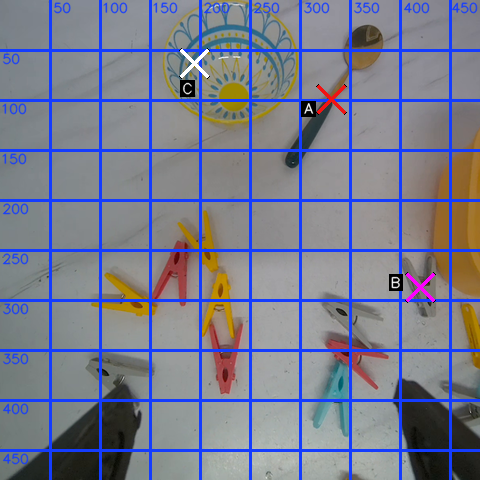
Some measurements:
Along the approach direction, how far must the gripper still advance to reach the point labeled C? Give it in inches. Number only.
9.9
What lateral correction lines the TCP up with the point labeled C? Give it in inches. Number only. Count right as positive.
-2.4
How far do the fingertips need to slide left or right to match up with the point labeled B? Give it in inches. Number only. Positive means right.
6.2
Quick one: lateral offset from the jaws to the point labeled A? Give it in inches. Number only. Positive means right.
3.2
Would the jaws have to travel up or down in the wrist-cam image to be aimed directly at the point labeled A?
up
